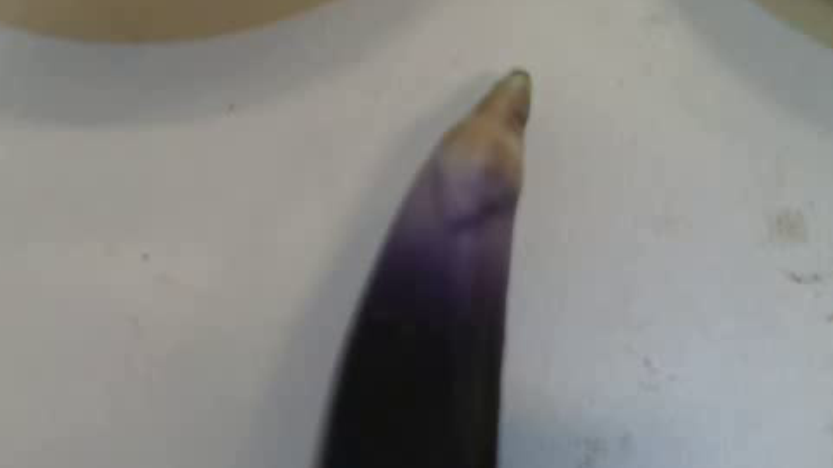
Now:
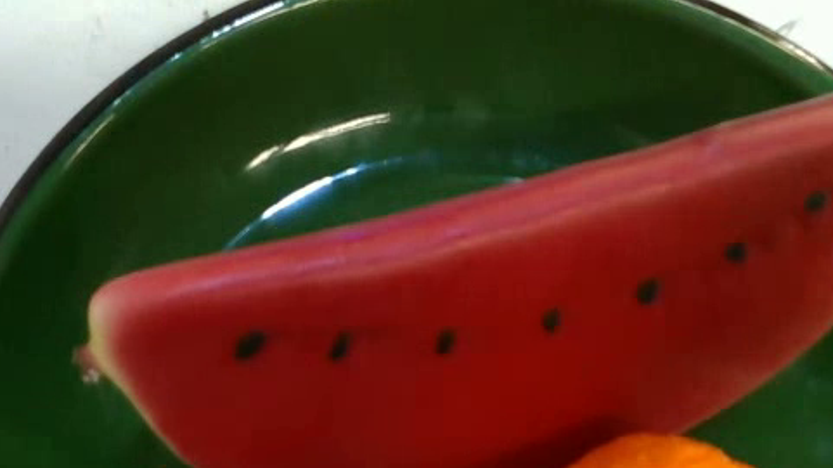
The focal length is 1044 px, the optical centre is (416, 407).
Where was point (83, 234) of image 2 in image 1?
out of view
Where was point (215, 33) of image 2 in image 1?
out of view
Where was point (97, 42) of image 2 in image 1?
out of view
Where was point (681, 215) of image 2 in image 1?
out of view
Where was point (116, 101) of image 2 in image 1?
out of view
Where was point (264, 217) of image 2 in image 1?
out of view
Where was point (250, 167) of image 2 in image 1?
out of view
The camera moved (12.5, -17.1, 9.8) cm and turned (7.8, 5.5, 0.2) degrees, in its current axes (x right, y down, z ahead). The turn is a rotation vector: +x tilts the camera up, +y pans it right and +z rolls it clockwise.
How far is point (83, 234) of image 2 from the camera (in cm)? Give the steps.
Match in image 1: out of view, so can't triangulate
Estimated depth ≈ 22.8 cm
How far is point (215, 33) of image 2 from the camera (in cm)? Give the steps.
Match in image 1: out of view, so can't triangulate
Estimated depth ≈ 23.1 cm
